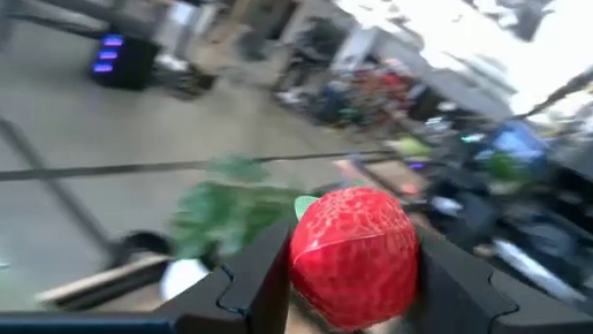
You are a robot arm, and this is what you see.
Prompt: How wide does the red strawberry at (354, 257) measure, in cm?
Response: 3.0 centimeters

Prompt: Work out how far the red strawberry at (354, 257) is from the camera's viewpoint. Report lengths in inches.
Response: 3.1 inches

